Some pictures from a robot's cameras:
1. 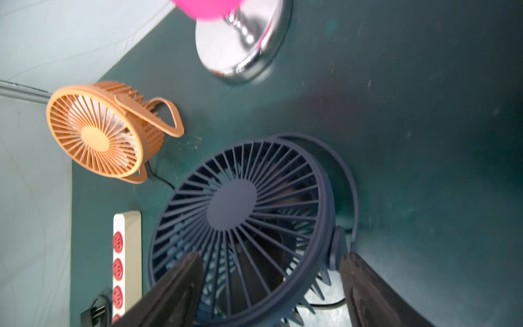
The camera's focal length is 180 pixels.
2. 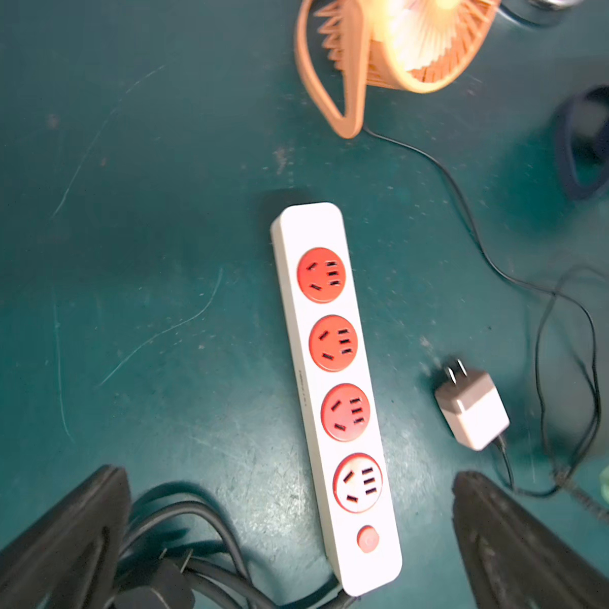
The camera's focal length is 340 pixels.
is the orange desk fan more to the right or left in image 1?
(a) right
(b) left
b

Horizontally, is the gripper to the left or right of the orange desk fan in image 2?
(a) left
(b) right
a

